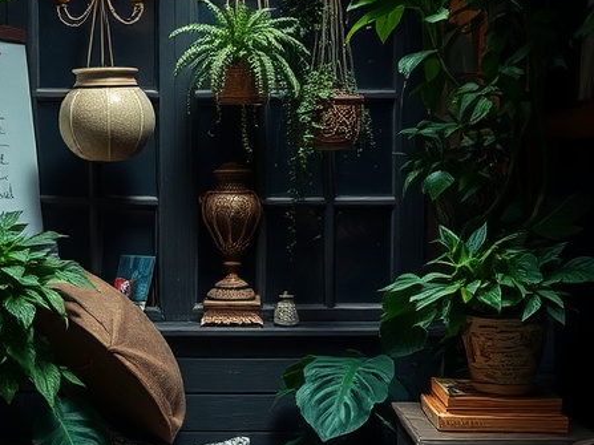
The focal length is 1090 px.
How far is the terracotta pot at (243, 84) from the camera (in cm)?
339.5
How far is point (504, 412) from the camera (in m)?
2.697
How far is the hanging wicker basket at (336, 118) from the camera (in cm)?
339.1
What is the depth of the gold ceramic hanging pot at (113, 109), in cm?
339.1
